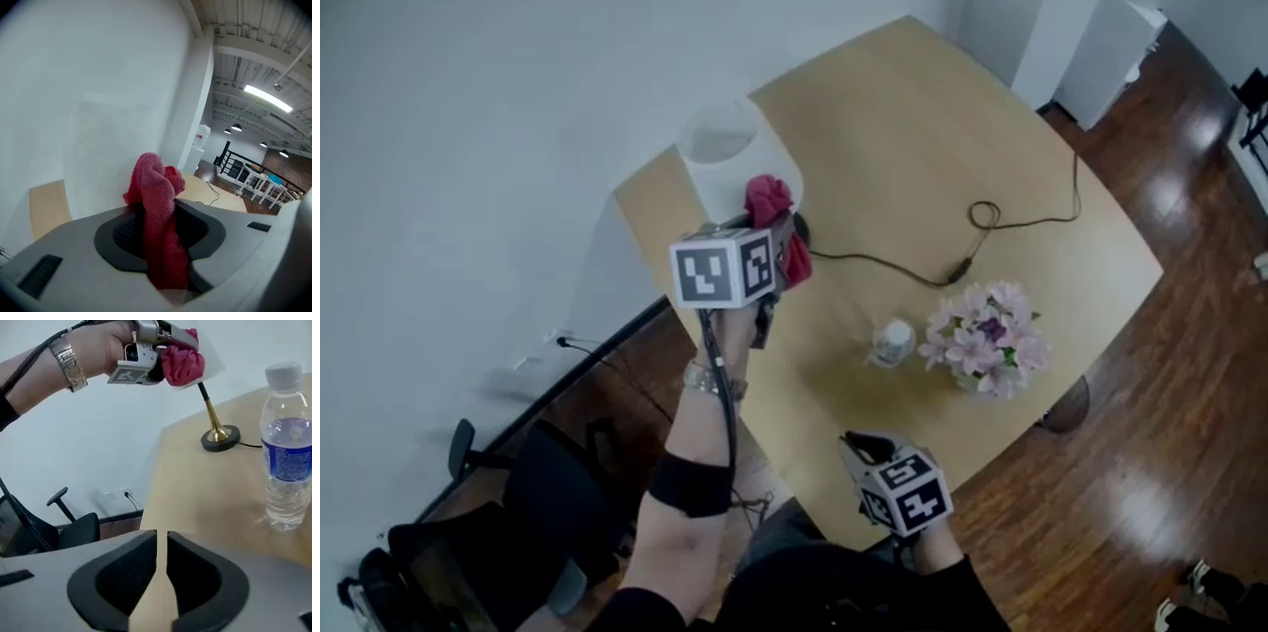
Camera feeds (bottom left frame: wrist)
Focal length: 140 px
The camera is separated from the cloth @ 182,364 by 20 cm.
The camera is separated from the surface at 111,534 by 162 cm.
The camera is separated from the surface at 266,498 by 24 cm.
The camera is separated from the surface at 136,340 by 15 cm.
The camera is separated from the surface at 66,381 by 15 cm.
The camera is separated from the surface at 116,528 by 164 cm.
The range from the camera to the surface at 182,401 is 76 cm.
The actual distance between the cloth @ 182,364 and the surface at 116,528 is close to 173 cm.
